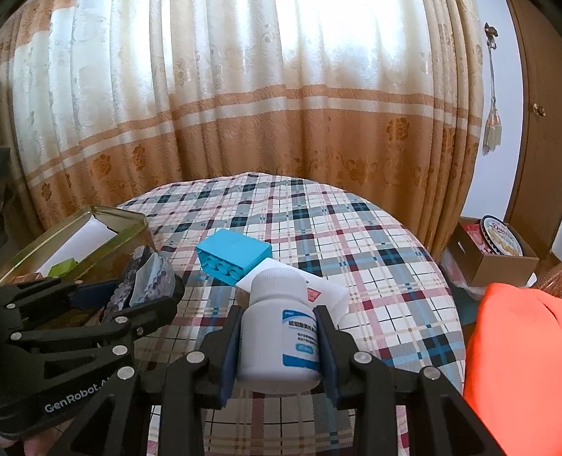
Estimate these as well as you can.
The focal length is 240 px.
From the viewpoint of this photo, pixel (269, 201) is 34.6 cm away.
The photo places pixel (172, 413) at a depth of 4.3 cm.
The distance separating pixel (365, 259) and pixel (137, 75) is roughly 76.7 cm.
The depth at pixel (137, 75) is 50.7 cm.
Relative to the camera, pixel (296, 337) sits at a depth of 8.4 cm.
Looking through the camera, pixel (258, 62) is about 47.0 cm away.
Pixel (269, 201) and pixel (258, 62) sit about 38.6 cm from each other.
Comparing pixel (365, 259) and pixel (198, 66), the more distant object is pixel (198, 66).
